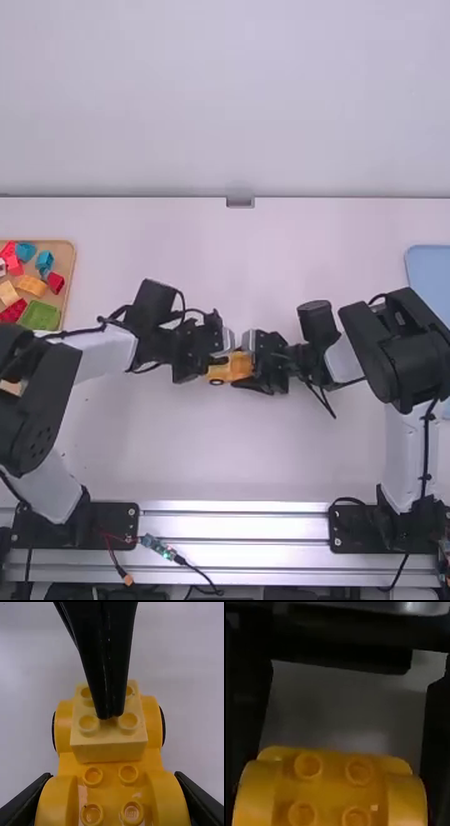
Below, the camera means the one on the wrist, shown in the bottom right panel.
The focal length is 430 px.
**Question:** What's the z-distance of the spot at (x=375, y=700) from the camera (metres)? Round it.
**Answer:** Close to 0.17 metres.

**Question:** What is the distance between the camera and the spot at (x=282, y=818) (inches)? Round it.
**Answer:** I'd say 5 inches.

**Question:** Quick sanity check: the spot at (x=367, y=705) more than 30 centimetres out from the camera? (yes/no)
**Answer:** no

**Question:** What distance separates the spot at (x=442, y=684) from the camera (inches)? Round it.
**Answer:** Somewhere near 6 inches.

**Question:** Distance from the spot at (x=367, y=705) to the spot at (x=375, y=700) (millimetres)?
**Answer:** Just about 4 millimetres.

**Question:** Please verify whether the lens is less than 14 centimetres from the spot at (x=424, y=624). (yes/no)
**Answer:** yes

